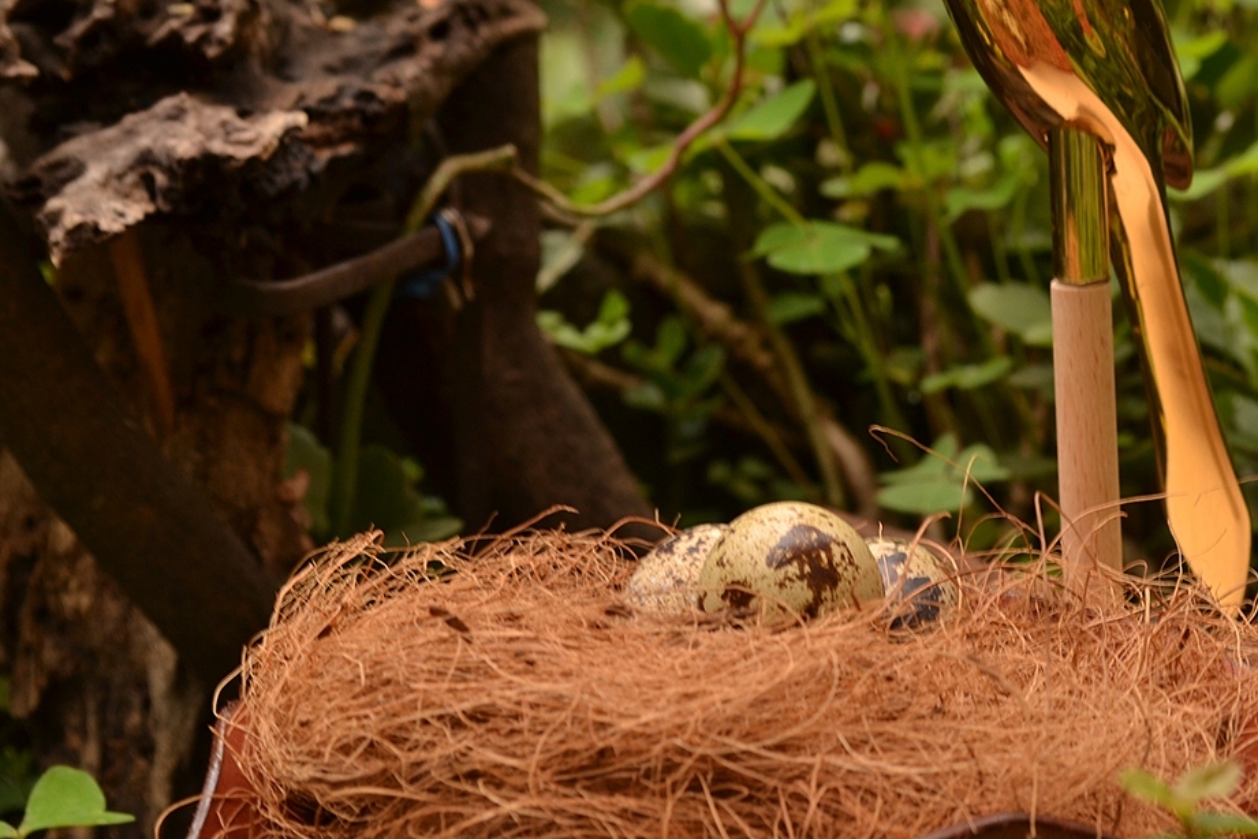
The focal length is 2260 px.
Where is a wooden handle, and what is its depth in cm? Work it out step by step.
Pixel: (1085, 422)
Edge pixels: (1079, 286), (1092, 560)
Span in the image = √((1092 − 1079)² + (560 − 286)²) = 274 px
Actual span ≈ 5.0 cm
Distance from the camera = focal length × actual span ÷ span in the image = 2260 × 5.0 ÷ 274 = 41.2 cm
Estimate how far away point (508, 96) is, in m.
0.606
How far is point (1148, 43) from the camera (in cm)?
40.4
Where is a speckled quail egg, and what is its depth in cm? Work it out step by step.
Pixel: (788, 565)
Edge pixels: (700, 569), (874, 560)
Span in the image = √((874 − 700)² + (569 − 560)²) = 174 px
Actual span ≈ 3.1 cm
Distance from the camera = focal length × actual span ÷ span in the image = 2260 × 3.1 ÷ 174 = 40.3 cm
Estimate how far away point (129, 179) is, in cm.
44.6
